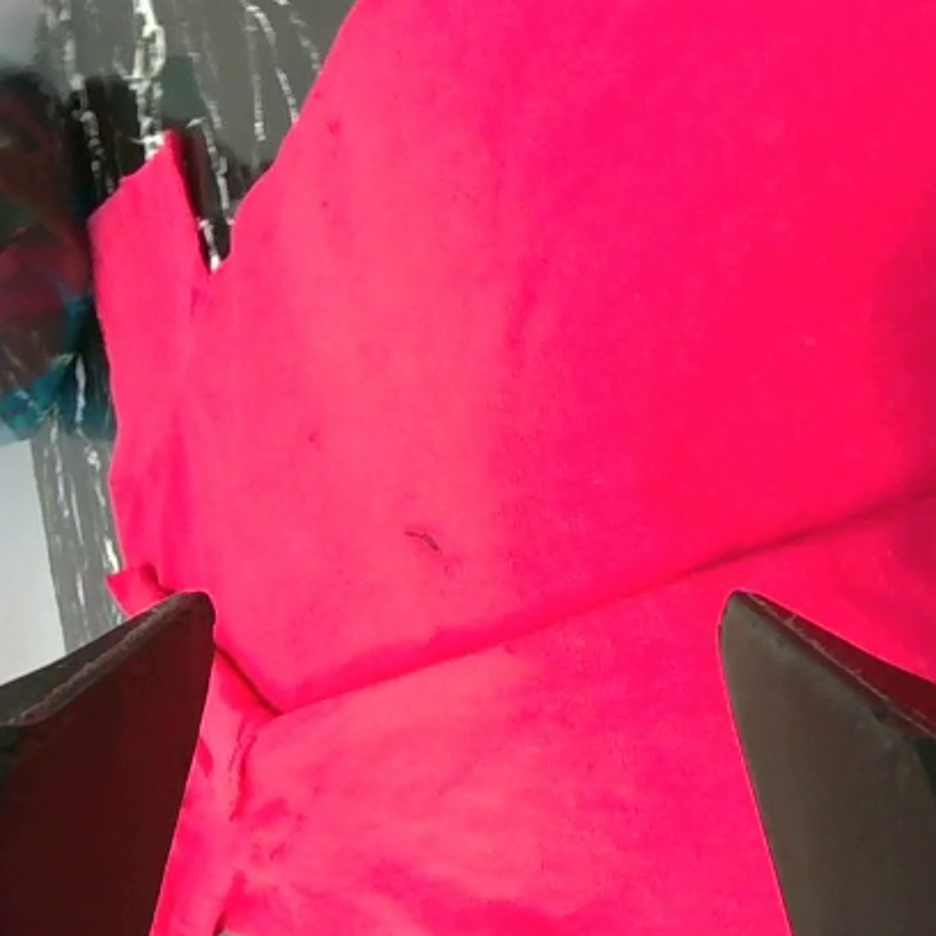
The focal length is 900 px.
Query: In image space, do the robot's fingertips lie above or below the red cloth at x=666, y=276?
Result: below
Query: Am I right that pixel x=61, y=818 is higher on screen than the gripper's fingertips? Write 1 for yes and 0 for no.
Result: 0
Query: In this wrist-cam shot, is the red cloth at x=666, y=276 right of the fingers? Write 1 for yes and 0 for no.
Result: 1
